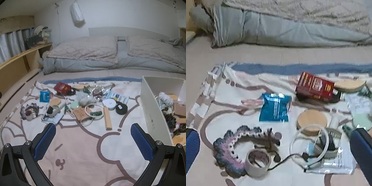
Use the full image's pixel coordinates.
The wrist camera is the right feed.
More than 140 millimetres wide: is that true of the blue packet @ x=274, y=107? No
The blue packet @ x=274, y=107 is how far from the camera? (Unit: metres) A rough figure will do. Around 0.40 metres
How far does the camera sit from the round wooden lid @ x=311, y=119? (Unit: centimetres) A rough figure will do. Around 38 centimetres
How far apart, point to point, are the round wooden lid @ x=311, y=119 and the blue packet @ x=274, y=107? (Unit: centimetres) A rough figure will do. Around 9 centimetres
